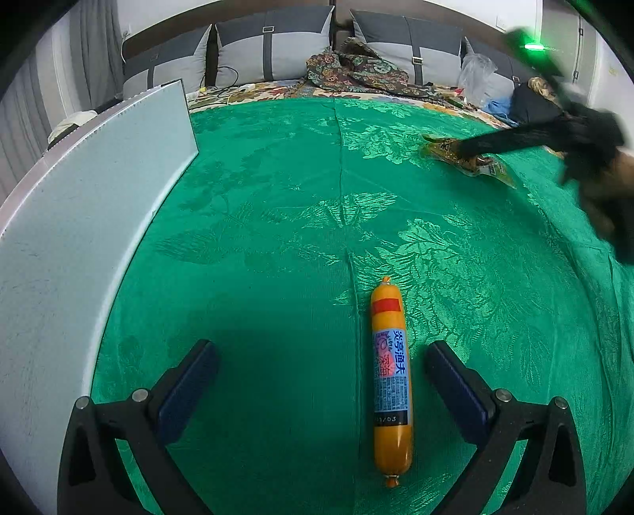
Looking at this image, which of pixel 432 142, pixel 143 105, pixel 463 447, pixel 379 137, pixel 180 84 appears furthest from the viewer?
pixel 379 137

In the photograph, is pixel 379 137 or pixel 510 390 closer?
pixel 510 390

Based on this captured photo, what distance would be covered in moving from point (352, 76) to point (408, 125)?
669 millimetres

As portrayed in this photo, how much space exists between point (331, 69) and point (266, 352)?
3.442 feet

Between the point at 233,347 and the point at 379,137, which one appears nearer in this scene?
the point at 233,347

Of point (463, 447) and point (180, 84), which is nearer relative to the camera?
point (463, 447)

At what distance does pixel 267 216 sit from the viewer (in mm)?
169

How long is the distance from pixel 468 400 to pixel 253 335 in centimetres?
10.1

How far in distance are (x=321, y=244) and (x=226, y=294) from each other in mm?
66

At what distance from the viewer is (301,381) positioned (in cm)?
10.4

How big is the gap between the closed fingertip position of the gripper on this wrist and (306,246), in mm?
56

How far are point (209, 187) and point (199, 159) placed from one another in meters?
0.07

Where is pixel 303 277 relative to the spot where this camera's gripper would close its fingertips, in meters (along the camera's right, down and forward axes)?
(-0.009, -0.032, 0.007)

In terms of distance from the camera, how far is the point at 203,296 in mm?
130

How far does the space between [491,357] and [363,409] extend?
7.7 centimetres

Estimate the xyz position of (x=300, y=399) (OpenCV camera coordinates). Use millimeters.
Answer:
(-9, 57, 99)

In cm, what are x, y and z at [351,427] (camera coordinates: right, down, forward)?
(1.4, 6.8, 9.1)

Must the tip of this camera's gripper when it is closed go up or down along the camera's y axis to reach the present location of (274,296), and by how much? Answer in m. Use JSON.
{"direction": "up", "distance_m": 0.021}

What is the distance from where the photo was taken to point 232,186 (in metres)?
0.19

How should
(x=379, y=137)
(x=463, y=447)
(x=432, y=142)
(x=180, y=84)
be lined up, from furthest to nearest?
1. (x=379, y=137)
2. (x=432, y=142)
3. (x=180, y=84)
4. (x=463, y=447)

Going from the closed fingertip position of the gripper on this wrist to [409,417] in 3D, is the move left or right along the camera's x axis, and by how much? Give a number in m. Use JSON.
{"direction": "right", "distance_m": 0.037}

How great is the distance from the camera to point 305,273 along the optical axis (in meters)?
0.14

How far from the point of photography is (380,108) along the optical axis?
13.20 inches

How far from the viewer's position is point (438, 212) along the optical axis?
173mm

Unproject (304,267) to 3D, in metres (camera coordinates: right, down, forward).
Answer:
(-0.009, -0.003, 0.142)

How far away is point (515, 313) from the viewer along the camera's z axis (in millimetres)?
120

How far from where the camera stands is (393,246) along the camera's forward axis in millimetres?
152
